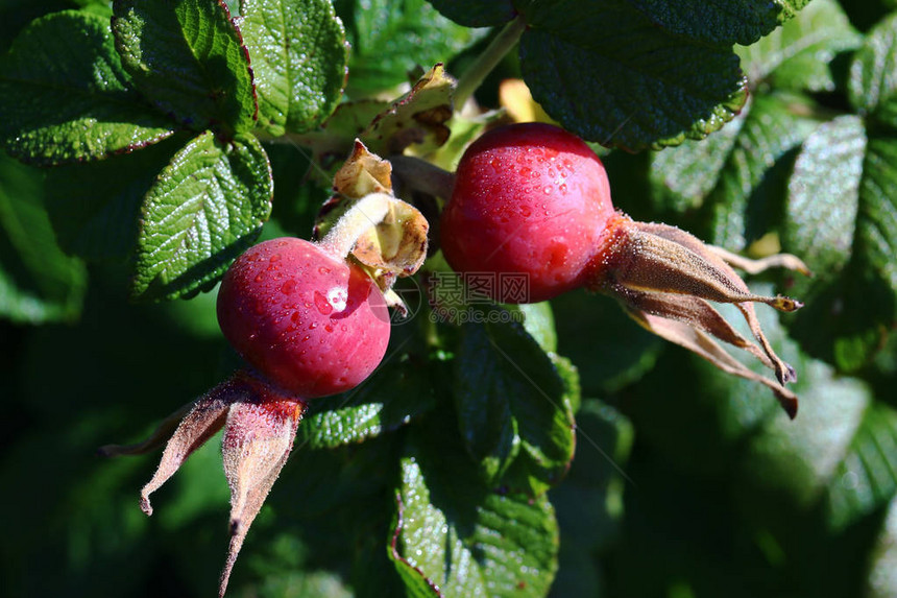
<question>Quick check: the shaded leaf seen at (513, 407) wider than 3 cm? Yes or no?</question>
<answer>no</answer>
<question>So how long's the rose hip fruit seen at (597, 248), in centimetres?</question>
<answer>5.0 cm</answer>
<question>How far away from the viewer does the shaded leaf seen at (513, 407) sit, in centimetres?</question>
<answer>18.4 cm</answer>
